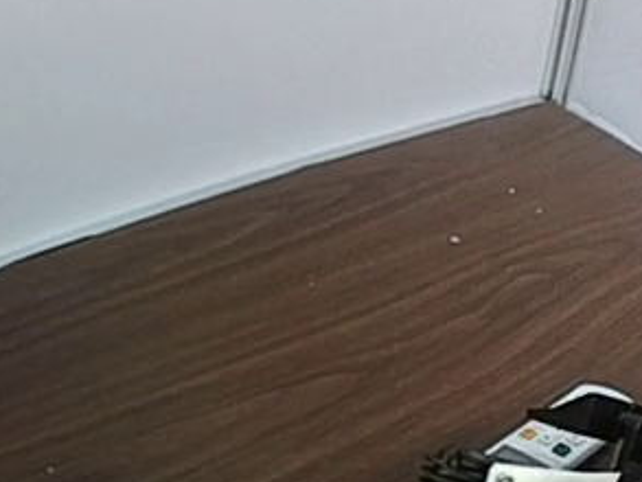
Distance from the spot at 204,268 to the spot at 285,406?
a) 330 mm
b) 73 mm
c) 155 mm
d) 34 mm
c
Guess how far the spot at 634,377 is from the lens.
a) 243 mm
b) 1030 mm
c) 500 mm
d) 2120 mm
c
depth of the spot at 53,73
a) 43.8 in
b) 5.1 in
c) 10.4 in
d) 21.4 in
d
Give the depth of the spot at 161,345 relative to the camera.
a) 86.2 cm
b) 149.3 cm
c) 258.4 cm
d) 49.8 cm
d
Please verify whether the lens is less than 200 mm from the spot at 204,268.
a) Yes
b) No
b
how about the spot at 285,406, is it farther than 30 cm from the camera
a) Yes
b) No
a
